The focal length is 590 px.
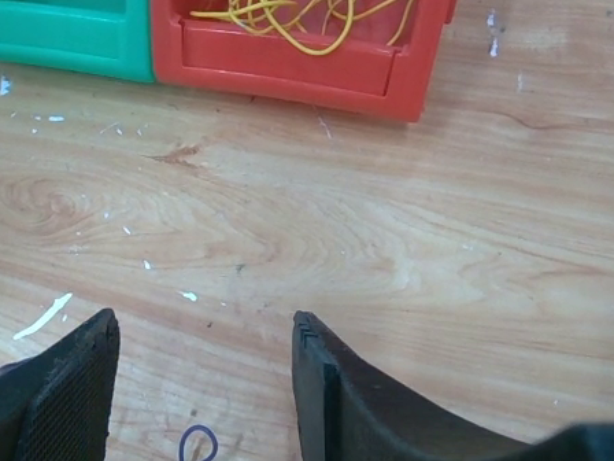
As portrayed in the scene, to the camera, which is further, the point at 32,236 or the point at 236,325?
the point at 32,236

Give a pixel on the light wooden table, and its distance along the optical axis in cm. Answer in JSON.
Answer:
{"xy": [477, 228], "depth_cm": 26.0}

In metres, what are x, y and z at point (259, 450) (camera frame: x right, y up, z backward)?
(-0.019, -0.089, -0.235)

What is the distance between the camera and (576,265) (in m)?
0.25

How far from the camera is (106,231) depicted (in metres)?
0.27

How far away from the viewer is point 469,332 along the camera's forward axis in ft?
0.81

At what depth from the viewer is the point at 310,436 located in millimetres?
114

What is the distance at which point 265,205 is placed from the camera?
0.27m

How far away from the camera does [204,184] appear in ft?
0.91

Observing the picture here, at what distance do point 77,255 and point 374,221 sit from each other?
0.14m

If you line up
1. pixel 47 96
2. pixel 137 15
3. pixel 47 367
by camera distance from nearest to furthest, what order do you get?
pixel 47 367 → pixel 137 15 → pixel 47 96

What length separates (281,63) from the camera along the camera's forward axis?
0.819 ft

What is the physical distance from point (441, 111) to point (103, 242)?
16.9 cm

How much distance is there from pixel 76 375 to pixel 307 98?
0.18 m

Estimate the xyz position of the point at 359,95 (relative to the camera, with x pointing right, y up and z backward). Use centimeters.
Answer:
(2.1, 5.5, -24.9)

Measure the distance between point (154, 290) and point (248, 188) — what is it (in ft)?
0.21

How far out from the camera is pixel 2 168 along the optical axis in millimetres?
292

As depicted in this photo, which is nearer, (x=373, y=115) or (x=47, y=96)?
(x=373, y=115)
